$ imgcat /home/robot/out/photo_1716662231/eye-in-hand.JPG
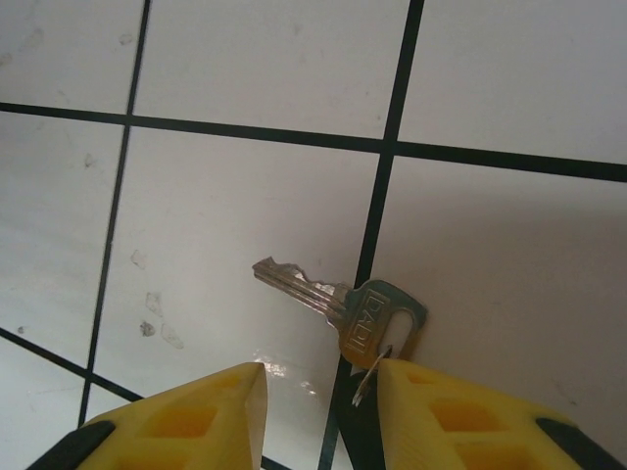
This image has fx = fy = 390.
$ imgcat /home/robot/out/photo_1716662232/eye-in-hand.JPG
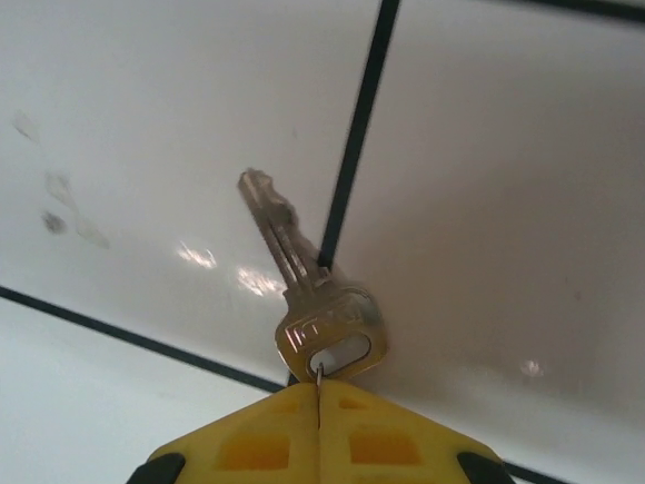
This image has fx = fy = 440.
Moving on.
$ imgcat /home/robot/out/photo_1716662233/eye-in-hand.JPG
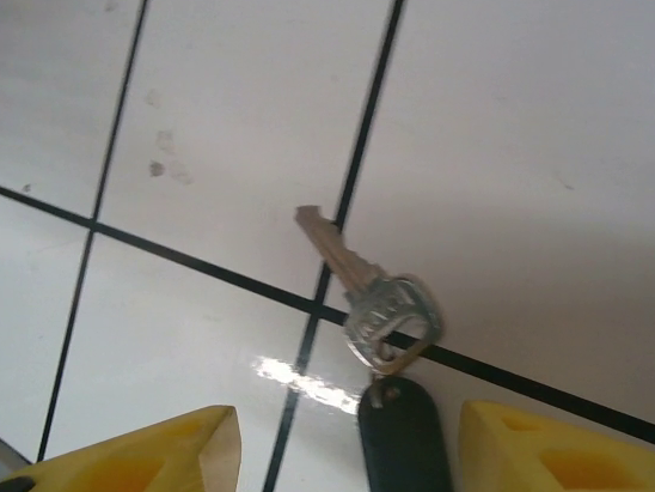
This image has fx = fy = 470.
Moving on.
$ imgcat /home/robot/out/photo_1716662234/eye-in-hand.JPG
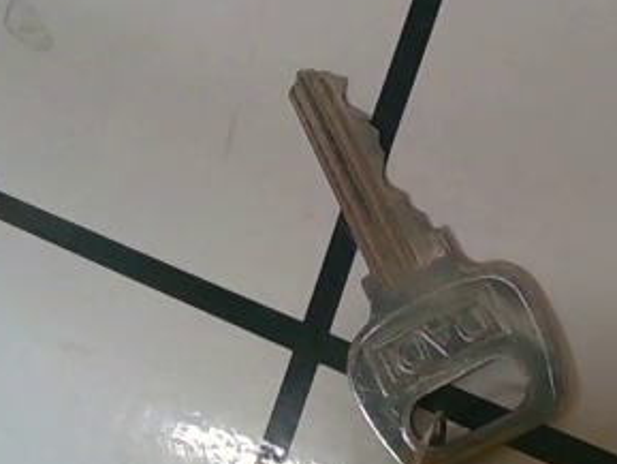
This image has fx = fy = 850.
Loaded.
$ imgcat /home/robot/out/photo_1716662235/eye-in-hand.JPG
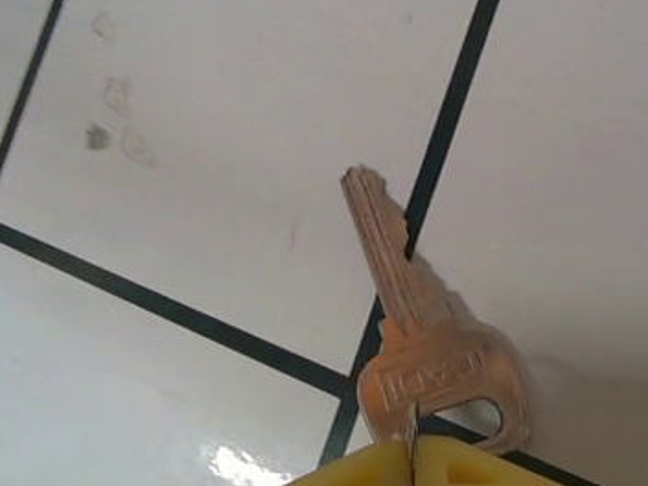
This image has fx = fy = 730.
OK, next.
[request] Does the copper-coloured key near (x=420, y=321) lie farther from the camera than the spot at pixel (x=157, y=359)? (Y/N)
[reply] N
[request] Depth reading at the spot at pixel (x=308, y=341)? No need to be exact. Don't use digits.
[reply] thirteen centimetres
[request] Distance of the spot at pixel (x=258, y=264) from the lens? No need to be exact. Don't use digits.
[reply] fourteen centimetres
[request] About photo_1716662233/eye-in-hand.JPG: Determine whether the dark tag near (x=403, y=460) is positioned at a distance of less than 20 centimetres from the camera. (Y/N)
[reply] Y
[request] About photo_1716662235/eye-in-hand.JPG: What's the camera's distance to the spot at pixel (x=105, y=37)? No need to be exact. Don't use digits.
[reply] sixteen centimetres
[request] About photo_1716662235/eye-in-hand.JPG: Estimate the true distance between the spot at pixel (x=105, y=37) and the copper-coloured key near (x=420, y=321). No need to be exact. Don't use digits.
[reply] ten centimetres
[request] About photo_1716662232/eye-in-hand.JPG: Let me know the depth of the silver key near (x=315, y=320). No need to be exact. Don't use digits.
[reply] ten centimetres
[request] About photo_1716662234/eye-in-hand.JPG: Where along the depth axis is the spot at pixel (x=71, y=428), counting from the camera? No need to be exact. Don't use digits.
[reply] thirteen centimetres
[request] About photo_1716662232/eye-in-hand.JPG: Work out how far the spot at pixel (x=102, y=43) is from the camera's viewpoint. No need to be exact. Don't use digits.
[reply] ten centimetres
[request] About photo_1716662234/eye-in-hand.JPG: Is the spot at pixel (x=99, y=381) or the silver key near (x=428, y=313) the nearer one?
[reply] the silver key near (x=428, y=313)
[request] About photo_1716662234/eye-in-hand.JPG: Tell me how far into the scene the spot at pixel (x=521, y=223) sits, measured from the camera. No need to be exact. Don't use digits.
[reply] ten centimetres
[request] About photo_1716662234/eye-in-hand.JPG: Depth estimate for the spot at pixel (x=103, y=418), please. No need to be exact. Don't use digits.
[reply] twelve centimetres
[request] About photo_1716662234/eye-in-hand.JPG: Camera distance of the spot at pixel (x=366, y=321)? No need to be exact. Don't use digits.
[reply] eleven centimetres
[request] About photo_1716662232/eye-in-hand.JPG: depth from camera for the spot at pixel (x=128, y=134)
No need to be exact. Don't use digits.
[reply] eleven centimetres
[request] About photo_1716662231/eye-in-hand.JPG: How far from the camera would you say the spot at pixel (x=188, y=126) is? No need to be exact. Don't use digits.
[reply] thirteen centimetres
